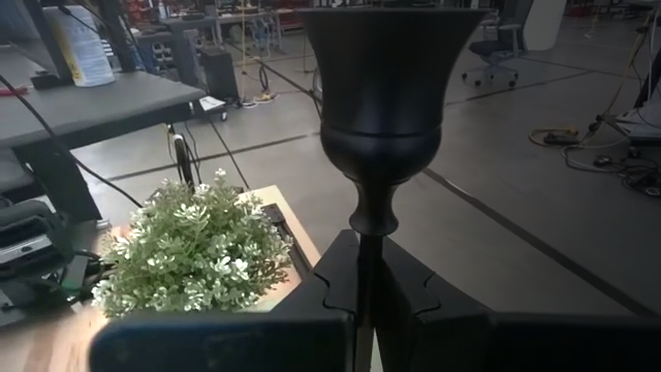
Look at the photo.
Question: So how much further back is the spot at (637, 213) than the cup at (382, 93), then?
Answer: 1.83m

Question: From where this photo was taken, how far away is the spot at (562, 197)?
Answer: 2.07m

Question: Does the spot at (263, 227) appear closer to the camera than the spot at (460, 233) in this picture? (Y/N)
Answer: Y

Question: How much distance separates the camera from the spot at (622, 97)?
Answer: 3.10m

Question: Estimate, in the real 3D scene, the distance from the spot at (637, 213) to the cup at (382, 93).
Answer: 2.53m

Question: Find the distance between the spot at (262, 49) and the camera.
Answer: 5.55m

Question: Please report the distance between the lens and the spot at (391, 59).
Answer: 0.07m

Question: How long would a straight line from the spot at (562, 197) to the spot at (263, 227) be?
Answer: 2.27m

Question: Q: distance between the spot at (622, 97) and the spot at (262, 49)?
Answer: 4.78m

